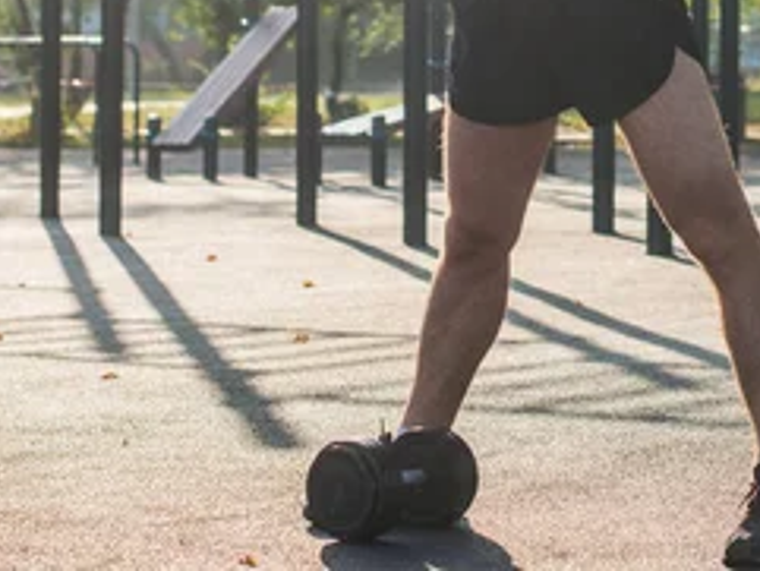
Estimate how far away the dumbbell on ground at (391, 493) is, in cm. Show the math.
Opposite edges: (303, 501), (479, 473)
Physical size ≈ 32.1 cm
Size in the image = √((479 - 303)² + (501 - 473)²) = 178 px
Focal length ≈ 2480 px
Distance = focal length × physical size / size in the image = 2480 × 32.1 / 178 = 447.2 cm
